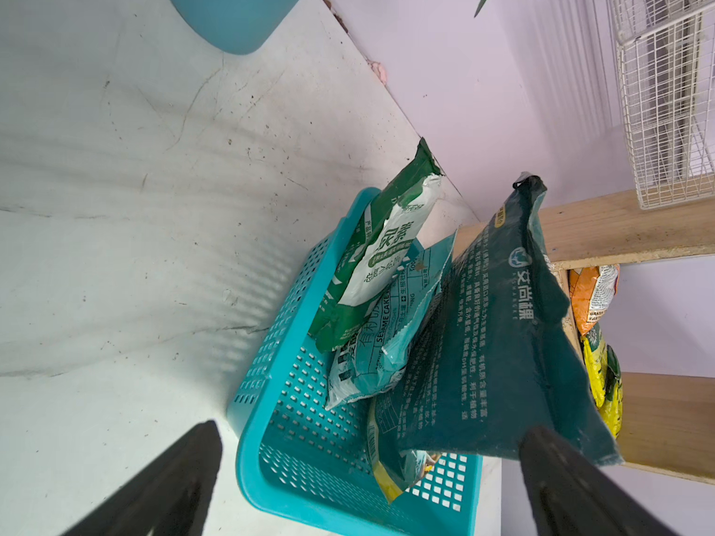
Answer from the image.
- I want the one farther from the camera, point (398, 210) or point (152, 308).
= point (152, 308)
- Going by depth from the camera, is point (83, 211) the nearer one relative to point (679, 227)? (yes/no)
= Yes
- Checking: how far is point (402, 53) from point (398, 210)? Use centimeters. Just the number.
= 39.2
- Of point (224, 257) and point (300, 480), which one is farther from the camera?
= point (224, 257)
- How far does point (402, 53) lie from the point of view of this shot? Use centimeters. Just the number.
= 48.9
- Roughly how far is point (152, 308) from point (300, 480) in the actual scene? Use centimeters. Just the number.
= 17.2
